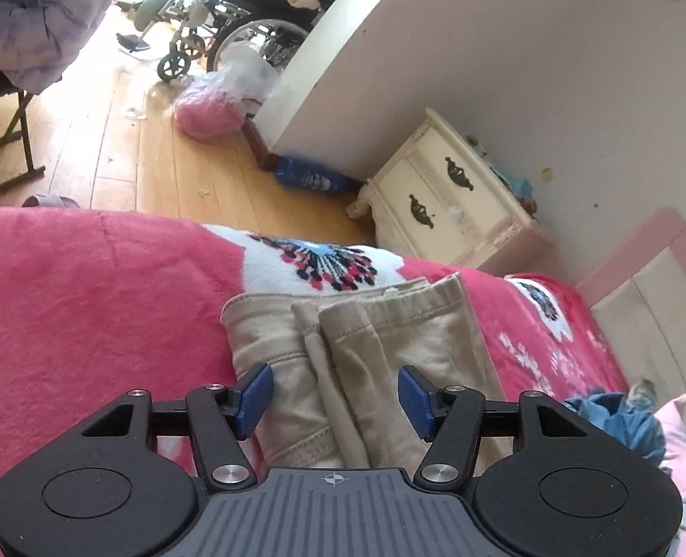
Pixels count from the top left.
Input: Camera-to-spot at pixel column 115, row 174 range (mm)?
Output: 790
Input: How much farther off is the spot at pixel column 218, row 33 than the spot at pixel column 137, row 276 (mm)?
Output: 918
Input: Estimate the true distance between the spot at pixel column 388, row 41 and the spot at pixel column 115, row 174. Report lengths in mm.
Output: 931
Input: Which object lies further away from the lens, the spot at pixel column 80, row 280 or the spot at pixel column 473, row 35?
Output: spot at pixel column 473, row 35
